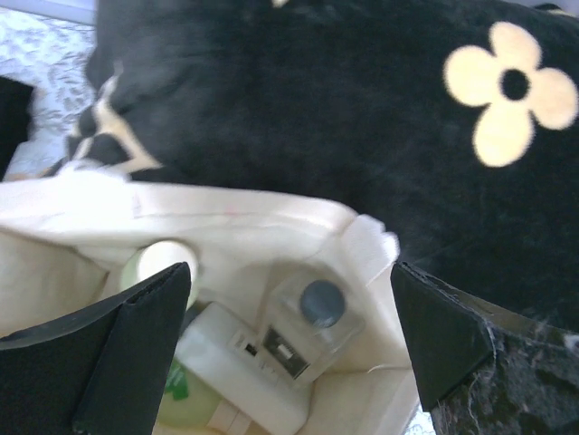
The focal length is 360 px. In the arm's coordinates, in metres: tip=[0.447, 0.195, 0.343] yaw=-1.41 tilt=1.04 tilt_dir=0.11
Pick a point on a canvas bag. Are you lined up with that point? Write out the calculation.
Canvas bag: at (73, 226)
Spot straight below the gripper: (274, 274)
Gap right in the image ≈ -0.135 m
Gap up in the image ≈ 0.029 m
Image right, in the arm's axes = (cos(yaw), sin(yaw)) = (cos(-1.41), sin(-1.41)) = (0.160, -0.987)
Image up, in the arm's axes = (-sin(yaw), cos(yaw)) = (0.987, 0.160)
Move = gap right * image right + gap up * image up = -0.135 * (0.160, -0.987) + 0.029 * (0.987, 0.160) = (0.007, 0.138) m
Target = tip + move = (0.447, 0.195) + (0.007, 0.138) = (0.454, 0.333) m
Distance to move = sqrt(0.007^2 + 0.138^2) = 0.138 m
Lined up (within 0.02 m)? 0.138 >= 0.02, so no
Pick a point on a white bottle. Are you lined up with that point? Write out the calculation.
White bottle: at (215, 348)
Spot straight below the gripper: (274, 274)
Gap right in the image ≈ -0.060 m
Gap up in the image ≈ -0.077 m
Image right, in the arm's axes = (cos(yaw), sin(yaw)) = (cos(-1.41), sin(-1.41)) = (0.160, -0.987)
Image up, in the arm's axes = (-sin(yaw), cos(yaw)) = (0.987, 0.160)
Move = gap right * image right + gap up * image up = -0.060 * (0.160, -0.987) + (-0.077) * (0.987, 0.160) = (-0.086, 0.047) m
Target = tip + move = (0.447, 0.195) + (-0.086, 0.047) = (0.361, 0.242) m
Distance to move = sqrt((-0.086)^2 + 0.047^2) = 0.098 m
Lined up (within 0.02 m)? 0.098 >= 0.02, so no
